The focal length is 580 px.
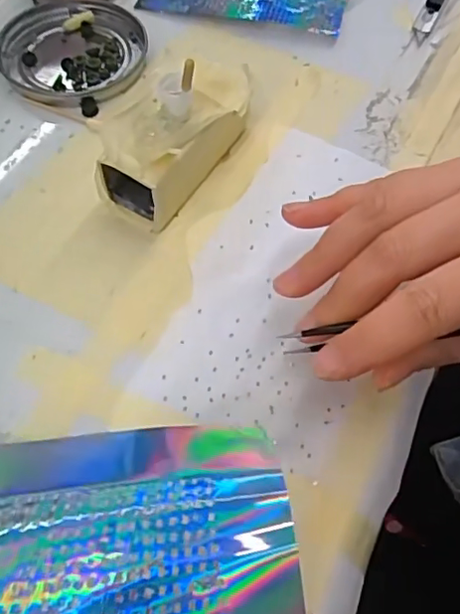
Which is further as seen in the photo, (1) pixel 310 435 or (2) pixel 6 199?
(2) pixel 6 199

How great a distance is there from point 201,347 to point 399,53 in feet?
0.696

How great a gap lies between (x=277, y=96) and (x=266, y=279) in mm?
116

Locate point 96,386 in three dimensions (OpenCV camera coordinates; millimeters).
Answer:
(-51, 31, 224)

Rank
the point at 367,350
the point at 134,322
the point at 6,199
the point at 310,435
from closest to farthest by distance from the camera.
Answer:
the point at 367,350
the point at 310,435
the point at 134,322
the point at 6,199

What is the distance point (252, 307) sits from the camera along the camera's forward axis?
0.243 metres

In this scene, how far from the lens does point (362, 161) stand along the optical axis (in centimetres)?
28.3

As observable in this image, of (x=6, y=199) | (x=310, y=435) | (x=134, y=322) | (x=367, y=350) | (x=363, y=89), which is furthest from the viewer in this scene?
(x=363, y=89)

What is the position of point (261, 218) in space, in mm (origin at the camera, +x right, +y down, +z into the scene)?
(15, -41, 266)

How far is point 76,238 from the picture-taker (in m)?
0.258

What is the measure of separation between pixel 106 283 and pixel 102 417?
59 millimetres

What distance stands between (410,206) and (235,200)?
9.6cm

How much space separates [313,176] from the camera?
0.910 ft

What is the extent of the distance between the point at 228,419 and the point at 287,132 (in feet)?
0.499

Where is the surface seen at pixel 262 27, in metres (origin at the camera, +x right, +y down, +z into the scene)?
(0.019, -0.161, 0.324)

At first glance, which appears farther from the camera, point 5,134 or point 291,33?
point 291,33

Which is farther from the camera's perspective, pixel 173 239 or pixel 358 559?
pixel 173 239

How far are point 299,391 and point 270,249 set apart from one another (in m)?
0.067

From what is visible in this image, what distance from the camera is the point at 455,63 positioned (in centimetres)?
31.6

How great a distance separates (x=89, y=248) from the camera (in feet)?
0.836

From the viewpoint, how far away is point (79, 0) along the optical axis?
327 mm

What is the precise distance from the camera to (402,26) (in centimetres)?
33.4

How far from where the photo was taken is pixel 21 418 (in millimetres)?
219
